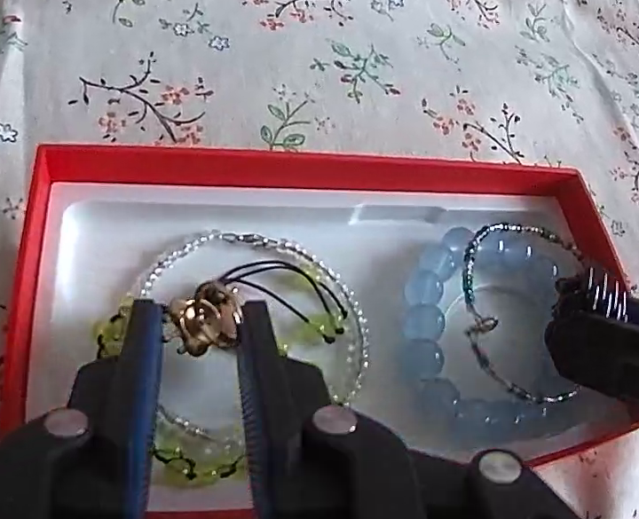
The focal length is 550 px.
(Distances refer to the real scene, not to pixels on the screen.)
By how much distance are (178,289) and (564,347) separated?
106 millimetres

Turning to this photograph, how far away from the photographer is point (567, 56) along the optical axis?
30.6cm

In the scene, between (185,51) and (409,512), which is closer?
(409,512)

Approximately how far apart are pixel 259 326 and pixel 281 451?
0.122ft

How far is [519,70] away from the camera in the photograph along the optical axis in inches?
11.08

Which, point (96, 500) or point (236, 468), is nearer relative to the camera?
point (96, 500)

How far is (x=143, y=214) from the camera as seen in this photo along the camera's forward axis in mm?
142

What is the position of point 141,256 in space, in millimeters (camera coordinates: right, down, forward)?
(-46, 0, 138)

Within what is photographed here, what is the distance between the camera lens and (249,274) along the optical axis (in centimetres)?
14.7

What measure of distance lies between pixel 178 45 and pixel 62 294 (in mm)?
144

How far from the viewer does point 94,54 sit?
0.206 metres

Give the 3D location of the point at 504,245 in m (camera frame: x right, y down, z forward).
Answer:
(0.060, -0.003, 0.170)

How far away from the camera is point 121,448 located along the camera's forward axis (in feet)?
0.248

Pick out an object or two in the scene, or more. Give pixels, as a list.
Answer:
- yellow-green bracelet [198,459]

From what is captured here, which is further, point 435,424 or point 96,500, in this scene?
point 435,424

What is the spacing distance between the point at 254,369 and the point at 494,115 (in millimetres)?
208

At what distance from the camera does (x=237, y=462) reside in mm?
117

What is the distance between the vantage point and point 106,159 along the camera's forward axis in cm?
13.3
